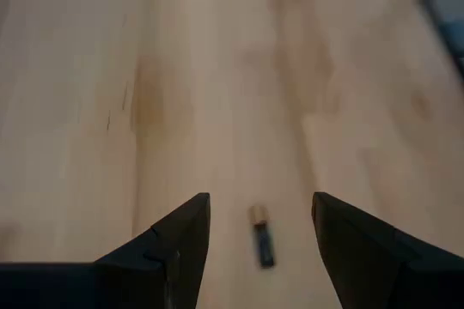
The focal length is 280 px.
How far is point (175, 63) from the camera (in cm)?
24.2
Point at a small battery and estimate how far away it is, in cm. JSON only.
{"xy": [258, 210], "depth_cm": 20.0}
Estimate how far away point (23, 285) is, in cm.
3.5
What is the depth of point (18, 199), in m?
0.177
